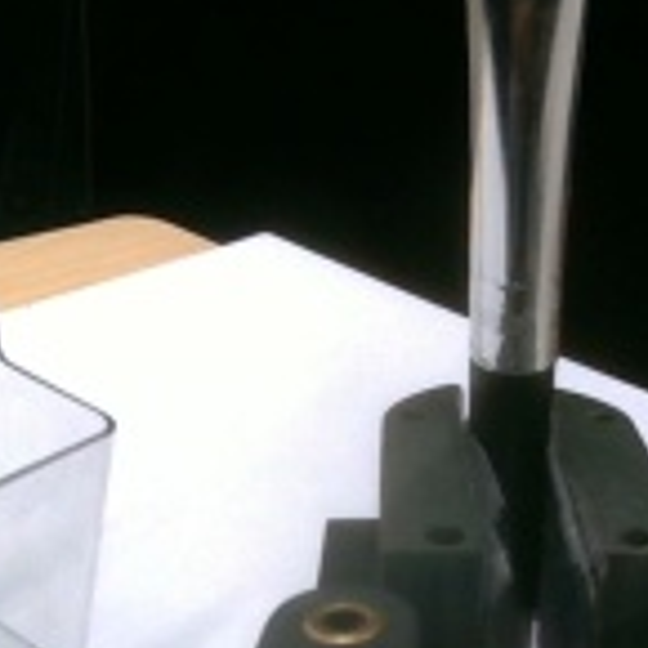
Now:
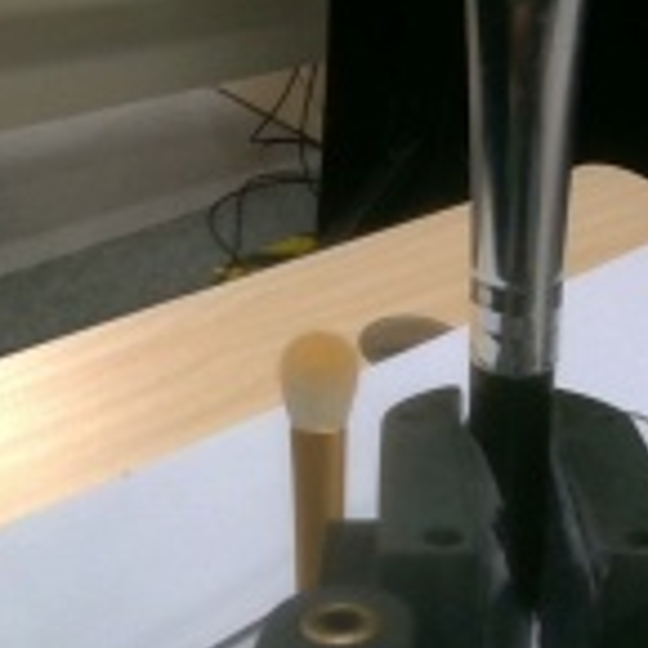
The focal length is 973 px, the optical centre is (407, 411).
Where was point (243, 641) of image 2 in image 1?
out of view
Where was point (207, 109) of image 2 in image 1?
out of view
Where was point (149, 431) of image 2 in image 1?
out of view
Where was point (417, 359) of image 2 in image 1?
out of view
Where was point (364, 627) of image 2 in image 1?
on the gripper
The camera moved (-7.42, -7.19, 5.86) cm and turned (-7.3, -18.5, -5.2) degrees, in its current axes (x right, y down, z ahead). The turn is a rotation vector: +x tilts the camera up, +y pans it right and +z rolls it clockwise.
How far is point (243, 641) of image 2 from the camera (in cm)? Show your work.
Same point in image 1: out of view, so can't triangulate
Depth by eye ≈ 26.6 cm
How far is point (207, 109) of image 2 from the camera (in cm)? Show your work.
Same point in image 1: out of view, so can't triangulate
Depth by eye ≈ 202.6 cm
